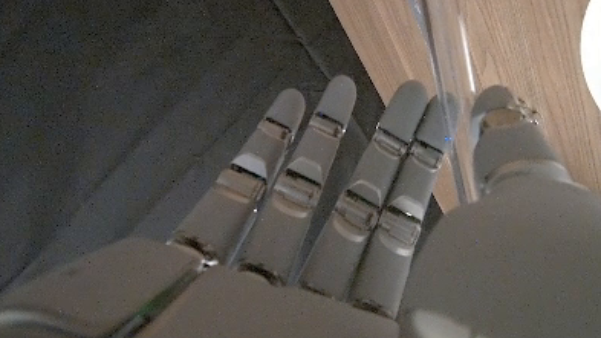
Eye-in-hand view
Give the 3D distance separating the spot at pixel (474,63) and the spot at pixel (12,121). In millimeters, please.

Roughly 676 mm in a straight line.

what is distance of the spot at pixel (12,121) to the camera
In millimeters, please.

606 mm or so.

Could you check if the spot at pixel (190,3) is closer to the camera than 1000 mm?

yes

camera to the spot at pixel (22,51) distance pls
In millimeters, please.

That's 585 mm.

is the spot at pixel (580,181) behind the spot at pixel (48,29) depth-wise

no

What is the Euclidean distance between the spot at pixel (22,51) and the spot at pixel (109,208), in millimeters?

Estimated: 247 mm.

